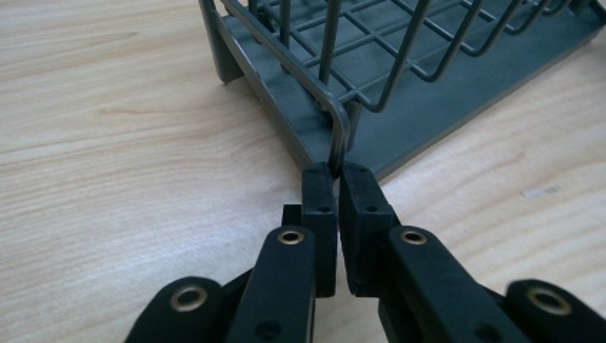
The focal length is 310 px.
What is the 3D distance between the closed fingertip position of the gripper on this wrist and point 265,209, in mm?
32

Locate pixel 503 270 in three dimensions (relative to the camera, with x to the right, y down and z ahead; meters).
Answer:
(0.081, 0.040, 0.125)

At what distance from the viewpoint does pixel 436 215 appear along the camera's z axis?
135 mm

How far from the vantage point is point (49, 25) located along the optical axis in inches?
7.20

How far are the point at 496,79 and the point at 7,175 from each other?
239mm

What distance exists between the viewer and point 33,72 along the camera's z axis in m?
0.162

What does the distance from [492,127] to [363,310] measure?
11.8 cm

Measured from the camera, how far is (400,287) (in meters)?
0.062

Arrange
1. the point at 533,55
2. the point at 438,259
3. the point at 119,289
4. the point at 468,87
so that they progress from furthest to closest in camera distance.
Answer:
the point at 533,55 > the point at 468,87 > the point at 119,289 > the point at 438,259

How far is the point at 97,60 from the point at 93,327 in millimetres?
138

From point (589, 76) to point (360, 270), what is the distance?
0.213 m

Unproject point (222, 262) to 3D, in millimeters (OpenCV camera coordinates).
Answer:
(-31, 35, 118)

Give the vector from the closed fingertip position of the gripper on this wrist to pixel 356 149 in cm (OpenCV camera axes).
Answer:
(1.2, -1.6, 1.0)

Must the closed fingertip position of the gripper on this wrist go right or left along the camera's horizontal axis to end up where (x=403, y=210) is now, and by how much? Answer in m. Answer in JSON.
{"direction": "right", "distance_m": 0.034}

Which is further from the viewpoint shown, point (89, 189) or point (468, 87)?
point (468, 87)

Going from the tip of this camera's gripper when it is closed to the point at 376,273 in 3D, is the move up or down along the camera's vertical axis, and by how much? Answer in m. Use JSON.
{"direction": "down", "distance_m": 0.018}

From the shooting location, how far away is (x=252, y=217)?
12.8cm

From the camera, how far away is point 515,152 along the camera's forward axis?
6.14 inches

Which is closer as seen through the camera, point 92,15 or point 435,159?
point 435,159

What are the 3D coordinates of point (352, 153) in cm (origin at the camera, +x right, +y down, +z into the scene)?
(1.9, -0.7, 12.2)

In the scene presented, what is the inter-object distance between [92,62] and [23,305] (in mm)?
125

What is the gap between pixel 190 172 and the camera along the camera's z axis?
137 millimetres

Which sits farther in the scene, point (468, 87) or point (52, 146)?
point (468, 87)

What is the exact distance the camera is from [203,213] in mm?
128

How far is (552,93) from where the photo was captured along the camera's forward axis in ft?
0.588

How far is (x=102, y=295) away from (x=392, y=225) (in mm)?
104

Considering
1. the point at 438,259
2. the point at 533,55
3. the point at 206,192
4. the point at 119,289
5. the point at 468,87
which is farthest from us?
the point at 533,55
